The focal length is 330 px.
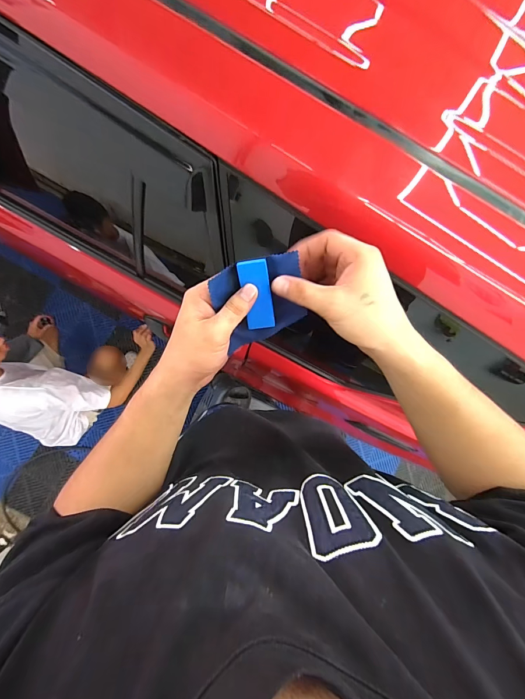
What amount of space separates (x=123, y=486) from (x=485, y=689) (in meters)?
0.308

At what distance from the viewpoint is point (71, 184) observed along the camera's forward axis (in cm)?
153.2

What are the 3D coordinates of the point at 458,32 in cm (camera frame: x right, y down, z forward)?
(37.3, -60.2, 64.6)

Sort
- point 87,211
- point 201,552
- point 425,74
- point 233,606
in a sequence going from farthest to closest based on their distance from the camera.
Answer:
point 87,211 → point 425,74 → point 201,552 → point 233,606

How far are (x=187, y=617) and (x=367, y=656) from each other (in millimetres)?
89

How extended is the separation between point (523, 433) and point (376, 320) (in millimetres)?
191

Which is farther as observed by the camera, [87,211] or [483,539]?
[87,211]

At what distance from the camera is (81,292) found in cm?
201.4

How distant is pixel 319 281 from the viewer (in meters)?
0.372

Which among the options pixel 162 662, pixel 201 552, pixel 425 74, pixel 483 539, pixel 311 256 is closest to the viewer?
pixel 162 662

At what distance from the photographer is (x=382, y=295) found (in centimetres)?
29.5

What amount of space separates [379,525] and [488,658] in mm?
93

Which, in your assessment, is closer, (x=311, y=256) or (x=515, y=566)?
(x=515, y=566)

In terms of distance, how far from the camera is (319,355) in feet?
3.867

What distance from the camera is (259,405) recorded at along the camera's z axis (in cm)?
146.3

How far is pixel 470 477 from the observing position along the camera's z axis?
13.17 inches

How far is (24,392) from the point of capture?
1227 millimetres

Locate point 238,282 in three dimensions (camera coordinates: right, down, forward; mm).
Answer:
(-23, -64, 319)

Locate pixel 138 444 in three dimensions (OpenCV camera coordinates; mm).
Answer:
(-126, 96, 335)

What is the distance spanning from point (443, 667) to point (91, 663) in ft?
0.547

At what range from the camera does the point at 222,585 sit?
0.627ft

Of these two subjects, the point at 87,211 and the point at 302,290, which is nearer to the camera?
the point at 302,290

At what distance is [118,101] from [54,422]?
53.75 inches
